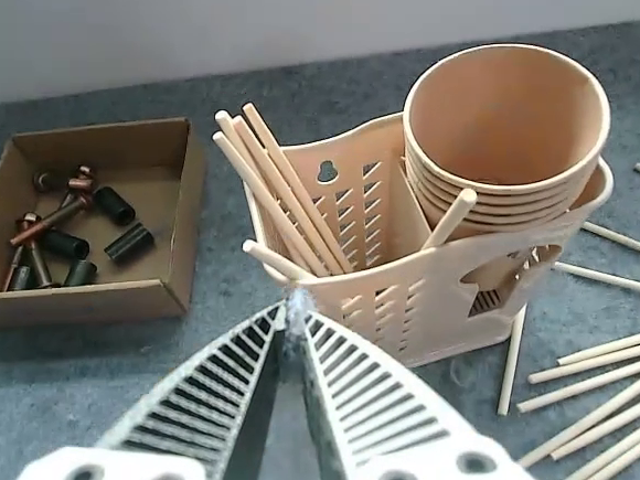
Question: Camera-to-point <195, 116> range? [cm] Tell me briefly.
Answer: The depth is 46.9 cm.

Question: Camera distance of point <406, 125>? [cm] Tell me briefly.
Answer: Its depth is about 18.6 cm.

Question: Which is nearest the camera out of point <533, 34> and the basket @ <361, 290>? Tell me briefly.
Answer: That would be the basket @ <361, 290>.

